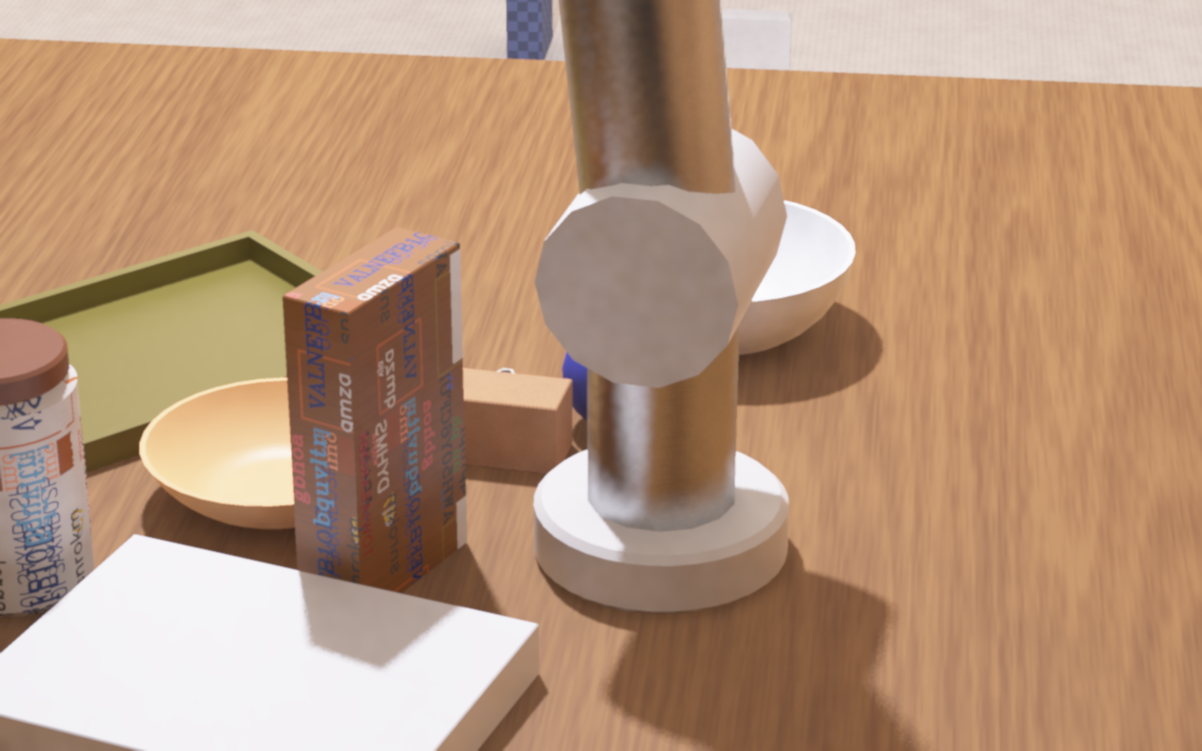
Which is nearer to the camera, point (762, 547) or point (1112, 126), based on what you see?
point (762, 547)

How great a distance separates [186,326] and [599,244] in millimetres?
453

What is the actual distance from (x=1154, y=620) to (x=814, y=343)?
0.356m

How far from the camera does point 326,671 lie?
1344mm

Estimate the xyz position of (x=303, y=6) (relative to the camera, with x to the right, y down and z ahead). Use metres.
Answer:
(-0.519, -0.645, 4.930)

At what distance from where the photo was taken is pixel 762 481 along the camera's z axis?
1500mm

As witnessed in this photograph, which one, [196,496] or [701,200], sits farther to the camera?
[196,496]

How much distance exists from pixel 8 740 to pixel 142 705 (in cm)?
6.4

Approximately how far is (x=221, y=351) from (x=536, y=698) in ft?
1.395

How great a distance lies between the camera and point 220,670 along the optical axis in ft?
4.411

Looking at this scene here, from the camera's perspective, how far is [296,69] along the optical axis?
214.9 centimetres

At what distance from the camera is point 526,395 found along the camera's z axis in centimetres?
157.3

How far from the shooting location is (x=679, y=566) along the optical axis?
1.429 meters

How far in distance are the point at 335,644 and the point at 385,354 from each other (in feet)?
0.476

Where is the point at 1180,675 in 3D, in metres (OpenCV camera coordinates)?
(0.286, 0.148, 1.395)

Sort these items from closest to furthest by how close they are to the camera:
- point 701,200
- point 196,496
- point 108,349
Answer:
point 701,200 → point 196,496 → point 108,349

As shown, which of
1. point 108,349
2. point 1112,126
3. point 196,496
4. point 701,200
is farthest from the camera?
point 1112,126

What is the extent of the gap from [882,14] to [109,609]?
11.969 feet

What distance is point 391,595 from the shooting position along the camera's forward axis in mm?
1406

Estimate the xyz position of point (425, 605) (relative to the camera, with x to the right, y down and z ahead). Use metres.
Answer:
(-0.087, 0.114, 1.397)

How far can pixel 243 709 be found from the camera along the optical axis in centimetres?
131.5

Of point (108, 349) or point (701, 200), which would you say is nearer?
point (701, 200)

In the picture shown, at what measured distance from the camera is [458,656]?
53.37 inches
